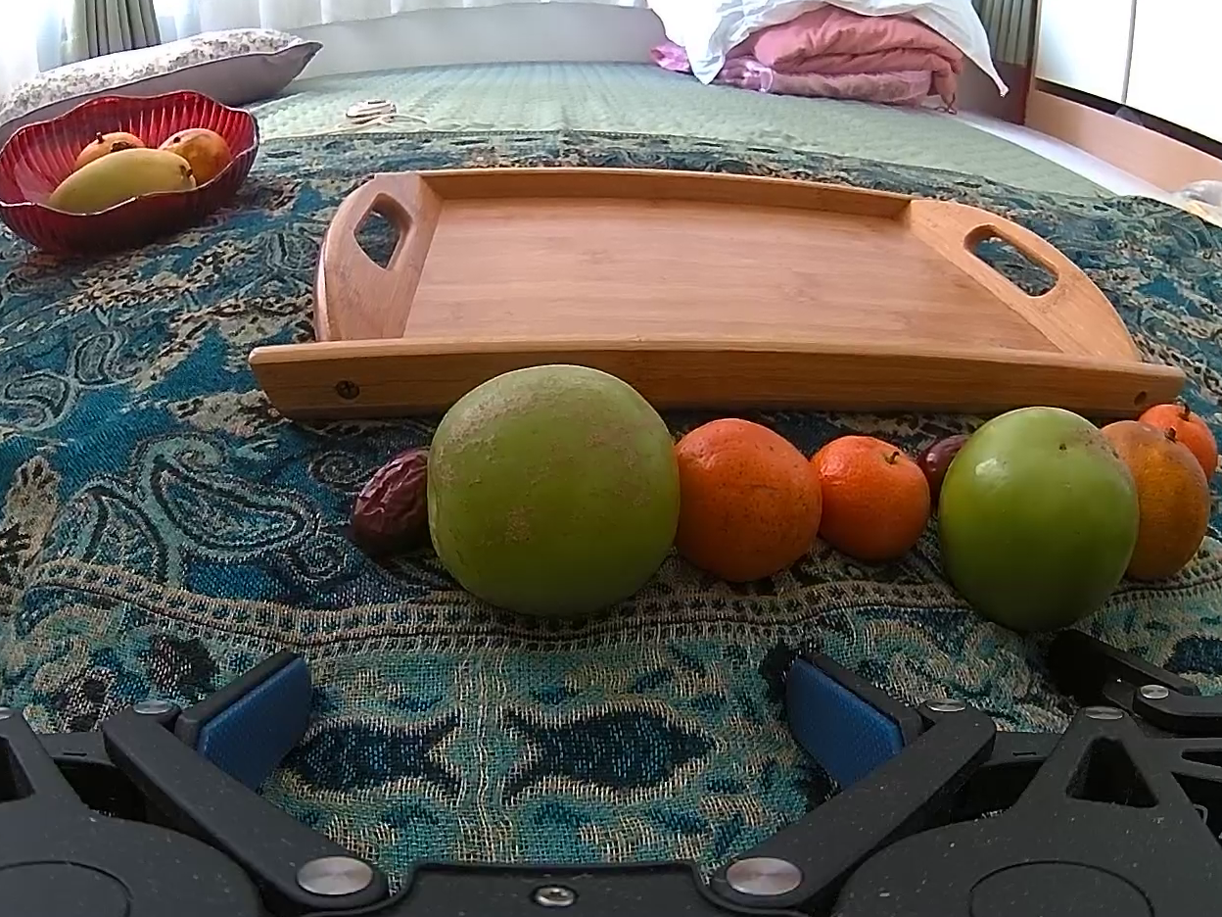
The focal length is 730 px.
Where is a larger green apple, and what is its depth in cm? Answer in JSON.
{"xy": [553, 488], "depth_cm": 14.2}
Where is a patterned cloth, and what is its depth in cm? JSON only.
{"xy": [20, 458], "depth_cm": 19.7}
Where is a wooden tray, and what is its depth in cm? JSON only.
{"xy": [685, 282], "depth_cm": 31.1}
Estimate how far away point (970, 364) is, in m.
0.225
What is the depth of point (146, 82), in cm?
101.6
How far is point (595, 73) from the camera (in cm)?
127.1
